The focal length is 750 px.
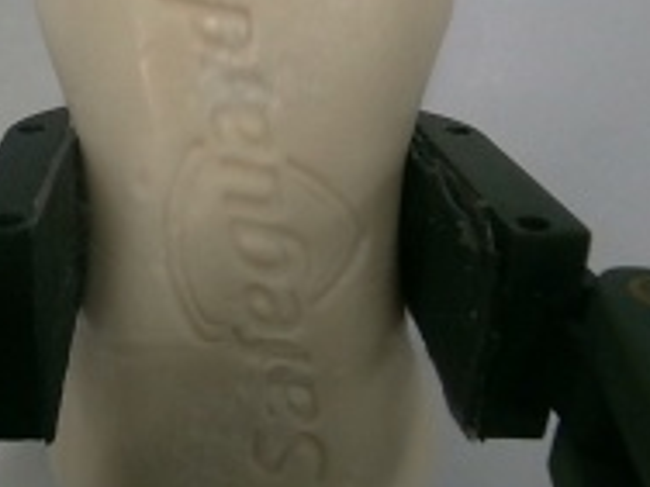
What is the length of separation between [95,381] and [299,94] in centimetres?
4.7

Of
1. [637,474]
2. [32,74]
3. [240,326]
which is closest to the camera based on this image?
[637,474]

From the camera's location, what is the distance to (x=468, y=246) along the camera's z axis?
87 millimetres

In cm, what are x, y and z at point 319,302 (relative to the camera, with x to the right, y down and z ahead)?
(-0.1, 0.7, 9.6)

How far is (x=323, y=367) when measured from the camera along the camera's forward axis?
3.87 inches

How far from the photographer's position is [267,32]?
8.5 cm

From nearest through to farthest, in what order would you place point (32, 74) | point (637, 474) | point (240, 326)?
point (637, 474) → point (240, 326) → point (32, 74)

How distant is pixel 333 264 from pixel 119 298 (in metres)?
0.03

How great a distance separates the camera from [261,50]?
8.5cm

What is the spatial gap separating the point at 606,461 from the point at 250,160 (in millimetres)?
47

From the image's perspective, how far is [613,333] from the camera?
0.250 ft

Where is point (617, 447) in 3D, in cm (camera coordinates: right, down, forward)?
(2.6, 1.9, 7.6)

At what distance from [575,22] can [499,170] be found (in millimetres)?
55

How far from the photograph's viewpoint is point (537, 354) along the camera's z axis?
0.09 m

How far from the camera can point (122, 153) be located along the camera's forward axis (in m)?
0.09

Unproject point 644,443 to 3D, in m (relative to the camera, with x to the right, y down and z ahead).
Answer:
(0.025, 0.016, 0.068)

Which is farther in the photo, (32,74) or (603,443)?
(32,74)

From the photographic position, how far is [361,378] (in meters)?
0.10

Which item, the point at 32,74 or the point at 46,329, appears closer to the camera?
the point at 46,329

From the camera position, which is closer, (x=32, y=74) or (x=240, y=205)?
(x=240, y=205)

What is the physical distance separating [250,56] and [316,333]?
3.5 centimetres

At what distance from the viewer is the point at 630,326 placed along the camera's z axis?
76 millimetres
